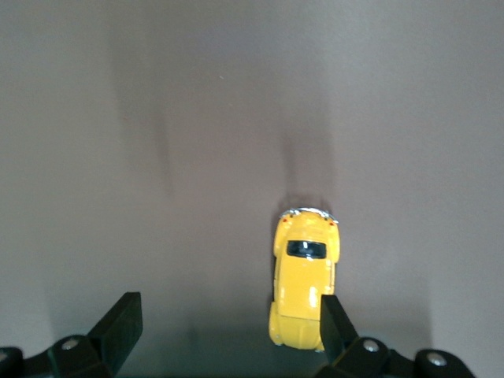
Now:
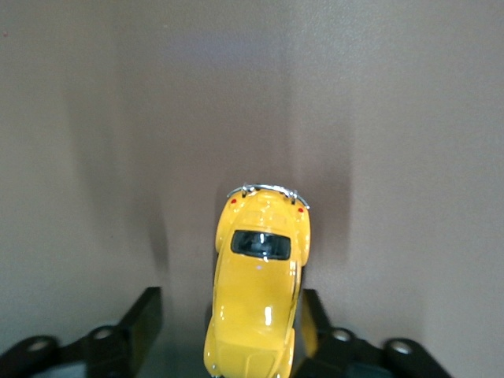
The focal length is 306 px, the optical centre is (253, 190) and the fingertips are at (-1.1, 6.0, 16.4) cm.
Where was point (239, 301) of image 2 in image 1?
[293, 289]
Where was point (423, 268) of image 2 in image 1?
[425, 262]
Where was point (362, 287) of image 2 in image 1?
[380, 276]
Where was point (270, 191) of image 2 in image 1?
[309, 212]
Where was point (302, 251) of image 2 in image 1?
[335, 252]
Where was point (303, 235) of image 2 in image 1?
[334, 241]
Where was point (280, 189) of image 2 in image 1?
[316, 210]
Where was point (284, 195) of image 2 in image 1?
[319, 214]
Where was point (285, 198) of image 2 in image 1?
[320, 217]
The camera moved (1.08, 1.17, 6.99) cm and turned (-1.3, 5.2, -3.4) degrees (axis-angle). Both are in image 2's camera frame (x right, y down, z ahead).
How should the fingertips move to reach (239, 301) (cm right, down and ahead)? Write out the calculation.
Match in image 1: (293, 289)
Lens distortion: small
With the camera's turn undone = (293, 289) rotated by (1.3, -5.2, 3.4) degrees = (259, 282)
Parallax in x = 259 - 239 = 20 px
Pixels from centre = 259 - 253 = 6 px
Depth = (focal length × move right - pixels from centre × move ahead) / parallax = (306 × 1.08 - 6 × 6.99) / 20 = (330.48 - 41.94) / 20 = 288.54 / 20 = 14.4 cm
Right of the camera = (x - centre x) × depth / focal length = (239 - 253) × 14.4 / 306 = -0.7 cm
Down from the camera = (y - centre y) × depth / focal length = (301 - 190) × 14.4 / 306 = 5.2 cm
Offset = (right, down, depth) - fingertips = (-0.7, 5.2, 14.4) - (-1.1, 6.0, 16.4) = (0.4, -0.8, -2.0) cm
Between the fingers? yes
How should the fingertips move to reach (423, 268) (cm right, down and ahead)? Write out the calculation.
Match in image 1: (425, 262)
Lens distortion: small
With the camera's turn undone = (425, 262) rotated by (1.3, -5.2, 3.4) degrees = (385, 260)
Parallax in x = 385 - 423 = -38 px
Pixels from centre = 385 - 253 = 132 px
Depth = (focal length × move right - pixels from centre × move ahead) / parallax = (306 × 1.08 - 132 × 6.99) / (-38) = (330.48 - 922.68) / (-38) = -592.2 / (-38) = 15.6 cm
Right of the camera = (x - centre x) × depth / focal length = (423 - 253) × 15.6 / 306 = 8.7 cm
Down from the camera = (y - centre y) × depth / focal length = (268 - 190) × 15.6 / 306 = 4.0 cm
Offset = (right, down, depth) - fingertips = (8.7, 4.0, 15.6) - (-1.1, 6.0, 16.4) = (9.8, -2.0, -0.8) cm
Between the fingers? no
